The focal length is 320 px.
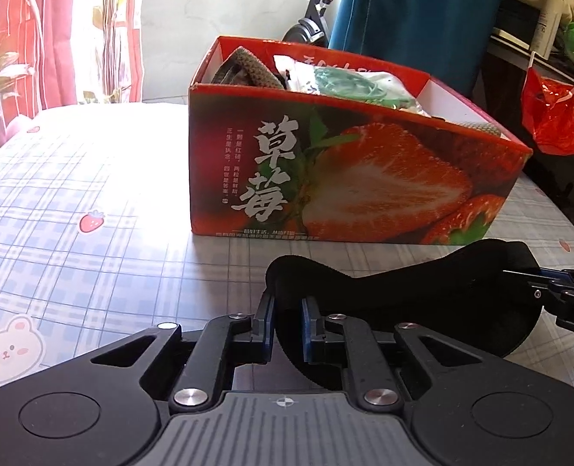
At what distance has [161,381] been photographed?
0.07 meters

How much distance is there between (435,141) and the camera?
22.2cm

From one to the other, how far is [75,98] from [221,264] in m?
0.58

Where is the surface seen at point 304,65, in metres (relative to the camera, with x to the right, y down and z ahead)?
(0.018, -0.175, 0.307)

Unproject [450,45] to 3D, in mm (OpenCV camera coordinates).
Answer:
(294, -335, 454)

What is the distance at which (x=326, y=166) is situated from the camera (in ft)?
0.76

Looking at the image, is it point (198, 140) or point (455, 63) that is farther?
point (455, 63)

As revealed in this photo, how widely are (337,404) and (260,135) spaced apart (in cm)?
18.3

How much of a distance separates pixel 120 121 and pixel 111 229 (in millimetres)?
244

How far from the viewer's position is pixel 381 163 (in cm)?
23.3

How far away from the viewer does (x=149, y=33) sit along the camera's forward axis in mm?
1508

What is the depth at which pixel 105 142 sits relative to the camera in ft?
1.18

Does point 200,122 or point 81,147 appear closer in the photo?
point 200,122

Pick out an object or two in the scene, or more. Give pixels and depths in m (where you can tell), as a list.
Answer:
- red plastic bag [560,115]
- table [76,201]: 0.269 m
- black soft eye mask [400,301]
- red strawberry box [357,175]: 0.239 m

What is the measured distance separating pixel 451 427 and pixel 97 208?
311mm

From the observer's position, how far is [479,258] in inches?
7.66

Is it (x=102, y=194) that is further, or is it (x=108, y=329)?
(x=102, y=194)

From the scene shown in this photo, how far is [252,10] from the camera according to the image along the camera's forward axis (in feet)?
5.37
